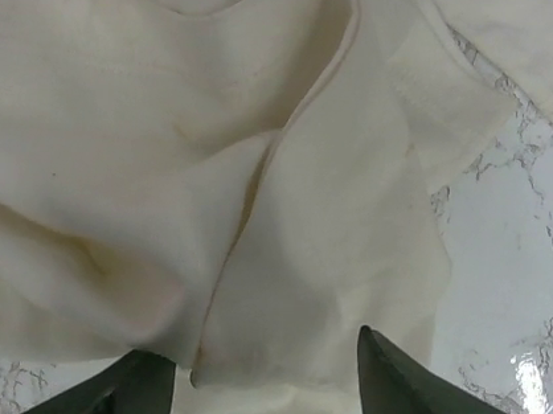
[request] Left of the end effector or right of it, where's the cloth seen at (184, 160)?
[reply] left
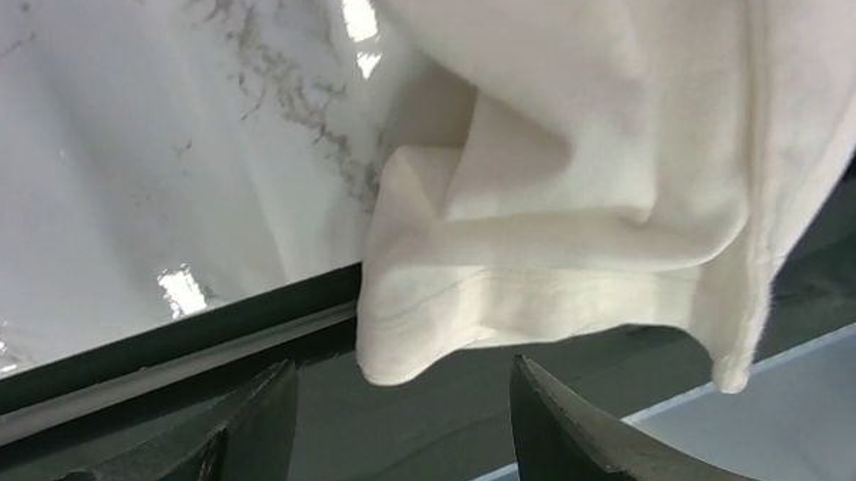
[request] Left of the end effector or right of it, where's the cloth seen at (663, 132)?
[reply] right
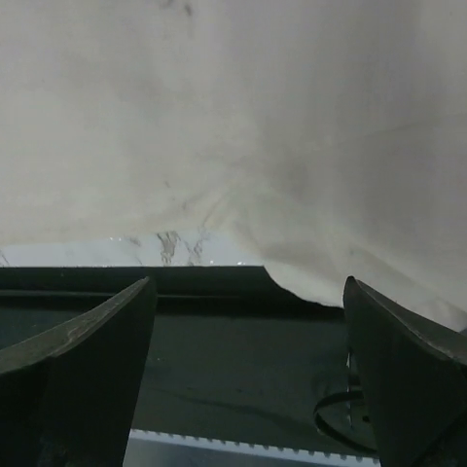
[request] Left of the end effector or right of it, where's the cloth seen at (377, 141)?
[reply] right
